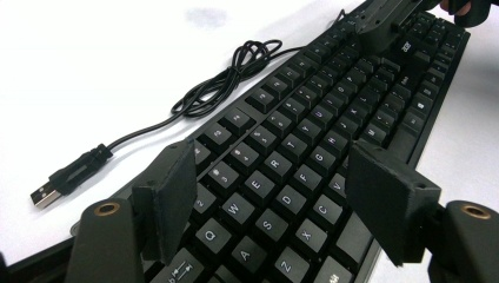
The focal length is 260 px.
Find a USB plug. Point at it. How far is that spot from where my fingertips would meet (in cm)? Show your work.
Where the fingertips would meet: at (271, 158), depth ≈ 11.4 cm
USB plug: at (68, 178), depth ≈ 14.5 cm
Forward = object depth - fingertip depth = 14.5 - 11.4 = 3.1 cm
Right of the fingertips ≈ -11.3 cm
Down from the fingertips ≈ 1.4 cm
Total distance = √(forward² + right² + down²) = √(3.1² + (-11.3)² + 1.4²) = 11.8 cm
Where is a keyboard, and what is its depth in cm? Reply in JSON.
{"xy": [274, 230], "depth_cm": 13.2}
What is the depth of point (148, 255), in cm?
7.3
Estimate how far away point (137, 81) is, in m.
0.212
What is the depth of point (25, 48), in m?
0.219
